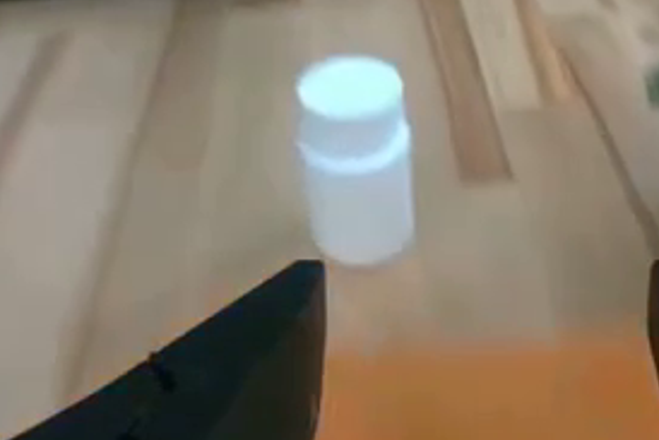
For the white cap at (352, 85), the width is thirty-four millimetres.
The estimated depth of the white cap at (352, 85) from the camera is two hundred sixty-eight millimetres.
